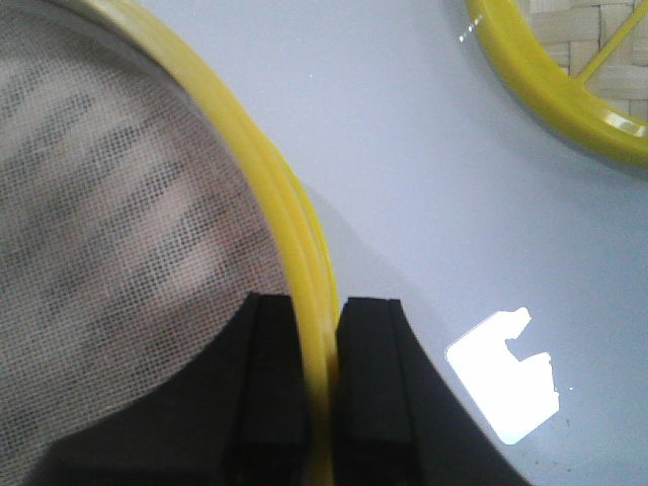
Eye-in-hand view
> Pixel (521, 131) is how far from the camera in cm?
25
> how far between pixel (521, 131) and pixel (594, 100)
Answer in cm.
3
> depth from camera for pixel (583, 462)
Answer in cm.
23
